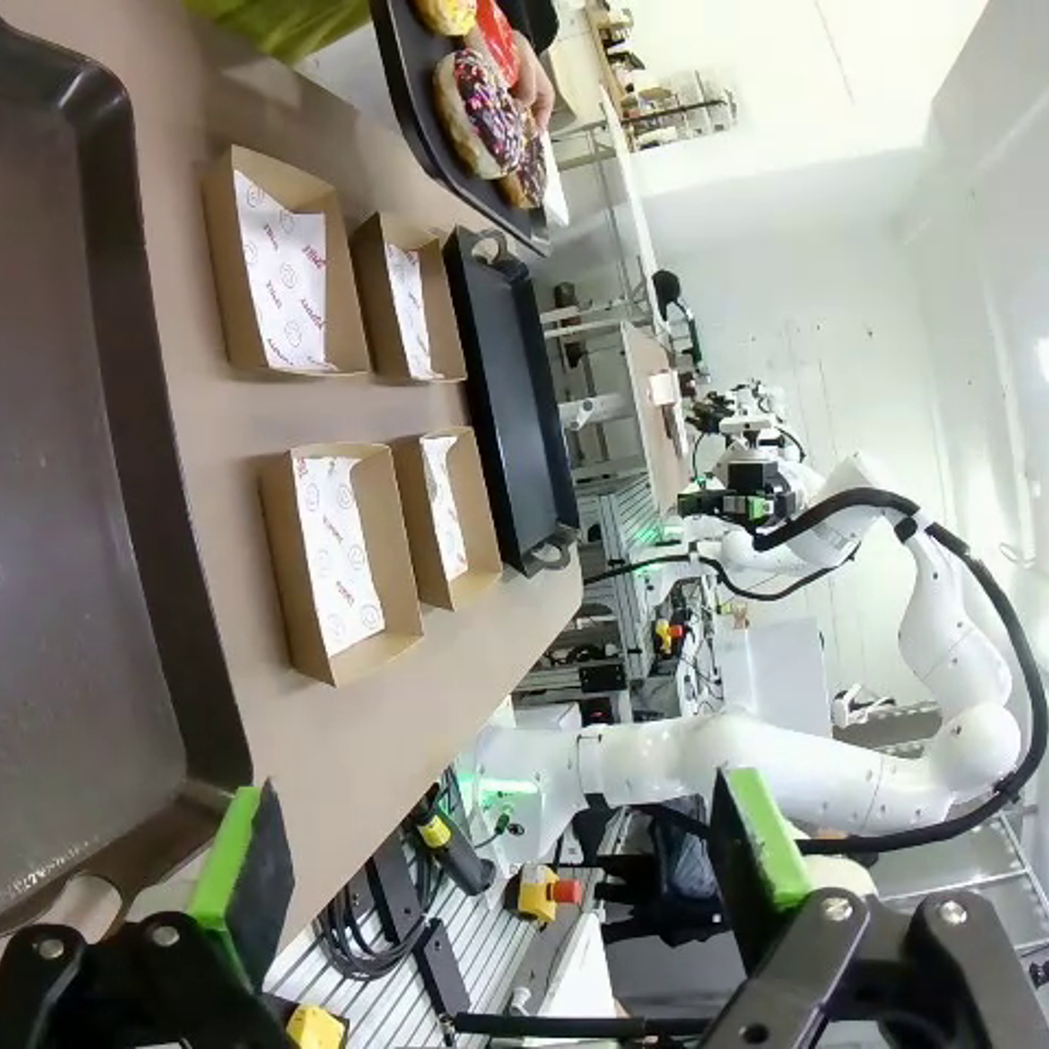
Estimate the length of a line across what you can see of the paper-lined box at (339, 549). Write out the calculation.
True size ≈ 15.3 cm
Edges: (320, 445), (363, 673)
Size in pixels = √((363 - 320)² + (673 - 445)²) = 232 px
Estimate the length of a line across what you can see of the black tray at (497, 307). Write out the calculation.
True size ≈ 40.8 cm
Edges: (480, 235), (545, 565)
Size in pixels = √((545 - 480)² + (565 - 235)²) = 336 px
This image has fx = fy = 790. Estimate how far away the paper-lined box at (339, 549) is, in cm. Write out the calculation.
Depth = focal length · true size / size in pixels = 790 · 15.3 / 232 = 52.1 cm
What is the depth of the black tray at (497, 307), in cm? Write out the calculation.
Depth = focal length · true size / size in pixels = 790 · 40.8 / 336 = 95.9 cm
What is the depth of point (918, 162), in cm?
351.1
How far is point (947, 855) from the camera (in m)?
3.924
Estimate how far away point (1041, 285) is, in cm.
280.4
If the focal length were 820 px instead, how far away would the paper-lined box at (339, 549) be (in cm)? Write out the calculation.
Depth = focal length · true size / size in pixels = 820 · 15.3 / 232 = 54.1 cm
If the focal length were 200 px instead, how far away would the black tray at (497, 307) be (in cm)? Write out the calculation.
Depth = focal length · true size / size in pixels = 200 · 40.8 / 336 = 24.3 cm
